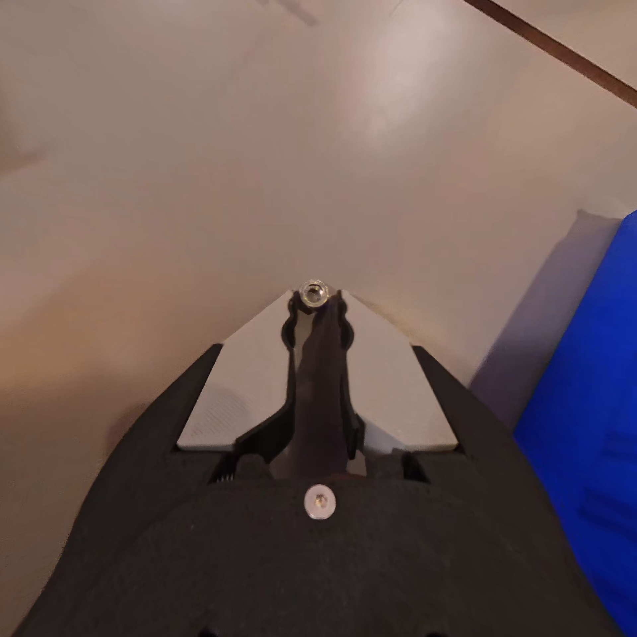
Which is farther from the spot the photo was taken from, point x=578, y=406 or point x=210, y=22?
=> point x=210, y=22
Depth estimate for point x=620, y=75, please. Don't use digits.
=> two hundred twenty-six millimetres
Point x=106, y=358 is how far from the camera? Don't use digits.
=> one hundred thirty-nine millimetres
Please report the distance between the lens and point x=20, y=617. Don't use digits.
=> one hundred twelve millimetres
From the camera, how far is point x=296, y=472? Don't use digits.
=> one hundred thirty-four millimetres
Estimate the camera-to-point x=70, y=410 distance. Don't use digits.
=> one hundred thirty-two millimetres
